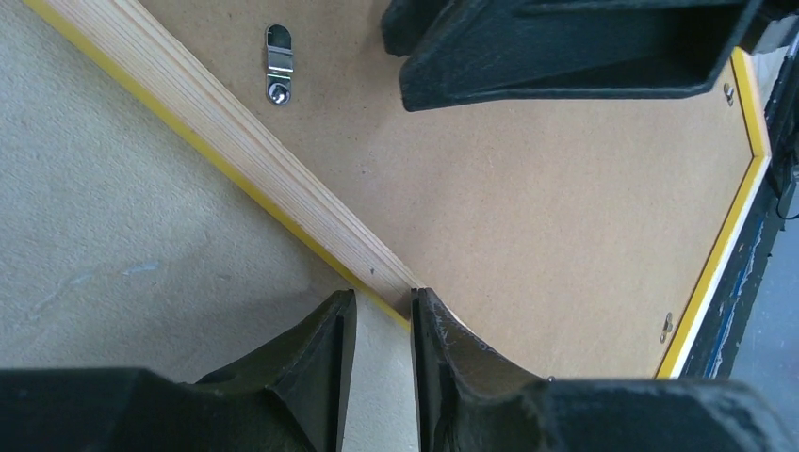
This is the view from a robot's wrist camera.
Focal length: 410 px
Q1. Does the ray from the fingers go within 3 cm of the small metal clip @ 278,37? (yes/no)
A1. No

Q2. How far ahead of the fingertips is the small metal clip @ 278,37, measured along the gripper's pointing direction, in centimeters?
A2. 4.3 cm

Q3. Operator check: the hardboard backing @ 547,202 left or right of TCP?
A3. Right

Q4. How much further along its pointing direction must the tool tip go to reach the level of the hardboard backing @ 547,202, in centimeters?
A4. 6.8 cm

